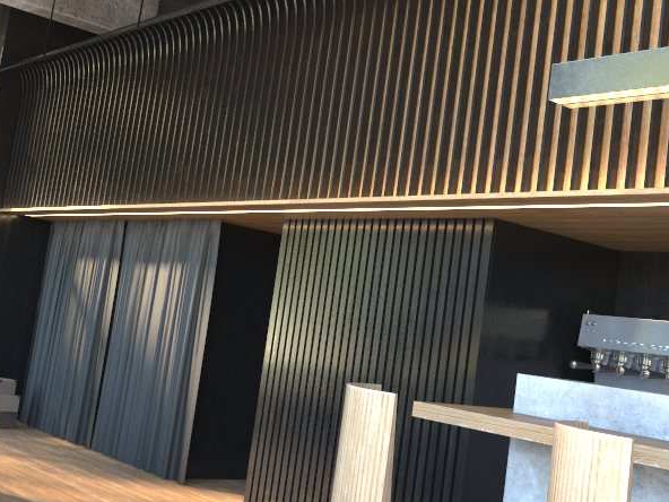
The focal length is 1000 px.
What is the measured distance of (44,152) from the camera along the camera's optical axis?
9.55m

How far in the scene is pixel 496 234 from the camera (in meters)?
5.68

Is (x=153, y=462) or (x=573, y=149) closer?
(x=573, y=149)

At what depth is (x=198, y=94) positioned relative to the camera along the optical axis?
297 inches

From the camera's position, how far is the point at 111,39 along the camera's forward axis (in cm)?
852

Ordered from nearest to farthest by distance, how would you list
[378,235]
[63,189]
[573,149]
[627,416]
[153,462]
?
[627,416] → [573,149] → [378,235] → [153,462] → [63,189]

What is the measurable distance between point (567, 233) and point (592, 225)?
47 cm

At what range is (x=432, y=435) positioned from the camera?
5779 millimetres

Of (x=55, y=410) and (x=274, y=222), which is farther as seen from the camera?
(x=55, y=410)

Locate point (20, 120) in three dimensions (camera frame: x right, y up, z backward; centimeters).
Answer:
(-316, 132, -1021)

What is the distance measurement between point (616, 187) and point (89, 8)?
692 cm

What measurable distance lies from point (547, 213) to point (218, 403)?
12.5ft

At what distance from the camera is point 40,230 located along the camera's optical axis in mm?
10385

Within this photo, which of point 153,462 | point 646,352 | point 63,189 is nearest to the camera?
point 646,352

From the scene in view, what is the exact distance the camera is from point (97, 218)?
940 cm

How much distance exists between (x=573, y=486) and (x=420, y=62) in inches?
146

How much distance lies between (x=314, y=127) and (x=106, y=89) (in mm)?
3083

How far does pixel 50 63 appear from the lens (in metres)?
9.65

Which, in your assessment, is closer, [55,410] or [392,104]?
[392,104]

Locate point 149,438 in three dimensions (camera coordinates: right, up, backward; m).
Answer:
(-1.46, -1.48, -8.13)

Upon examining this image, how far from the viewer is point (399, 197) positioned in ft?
18.1

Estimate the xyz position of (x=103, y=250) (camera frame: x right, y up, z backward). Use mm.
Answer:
(-2111, 10, -9294)

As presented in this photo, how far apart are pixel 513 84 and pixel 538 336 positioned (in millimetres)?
1621
